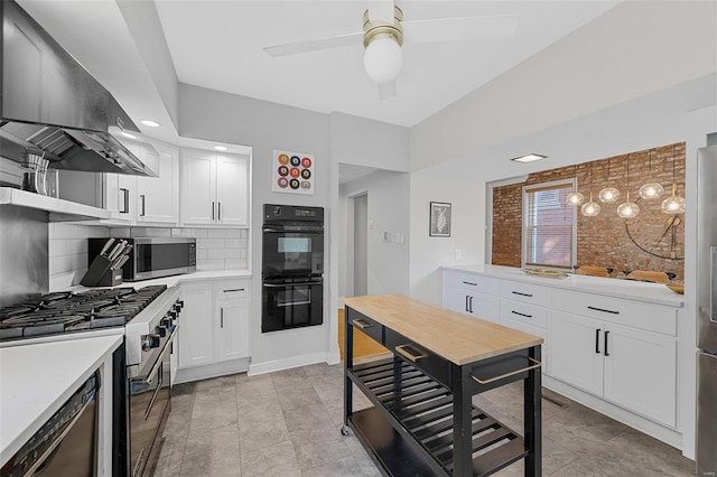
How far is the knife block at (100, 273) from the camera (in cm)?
224.8
